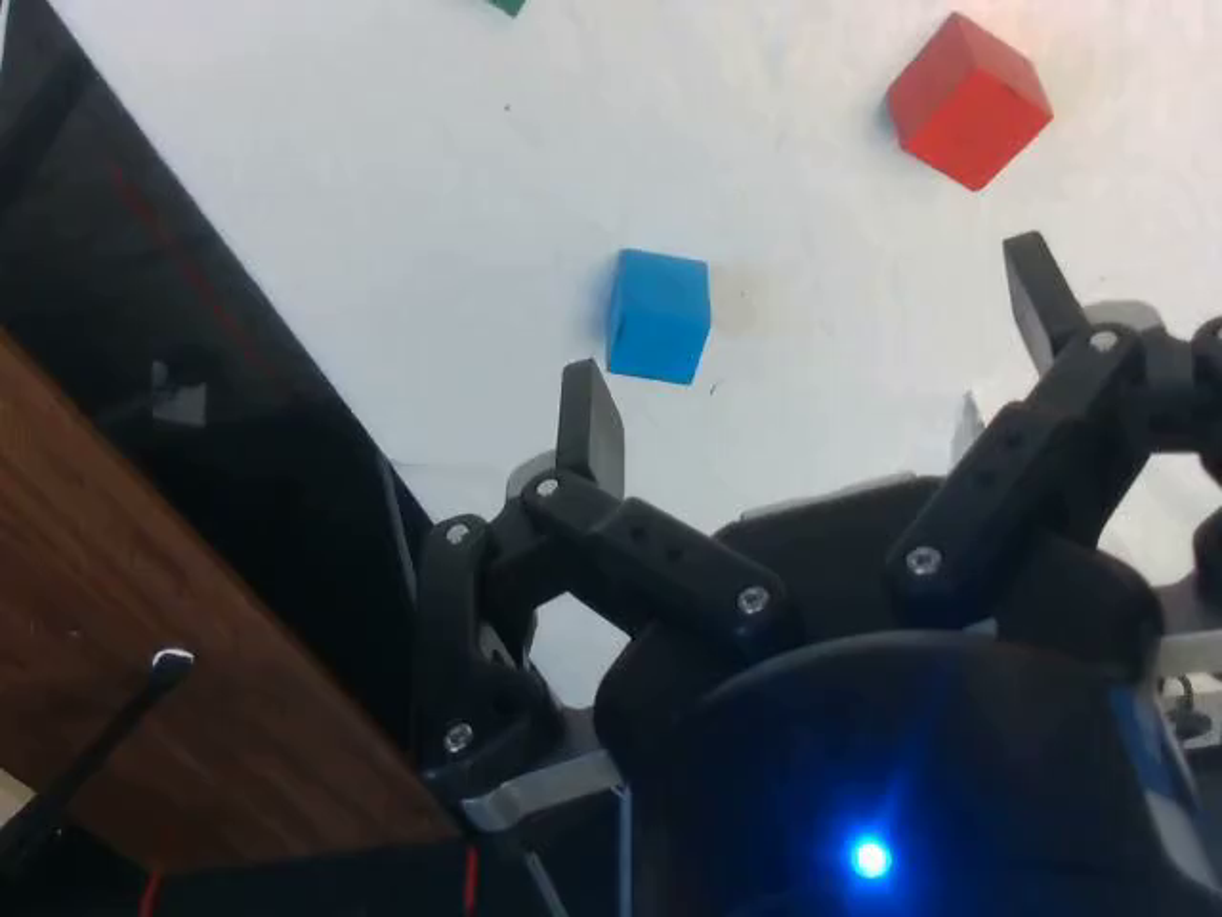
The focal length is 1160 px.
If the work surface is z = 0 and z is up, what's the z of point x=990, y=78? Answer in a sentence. Measured up from the work surface, point x=990, y=78 is at 5.0 centimetres.
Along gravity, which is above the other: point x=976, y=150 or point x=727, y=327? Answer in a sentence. Of point x=976, y=150 and point x=727, y=327, point x=976, y=150 is higher.
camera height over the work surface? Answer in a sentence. The lens's height over the work surface is 50.3 centimetres.
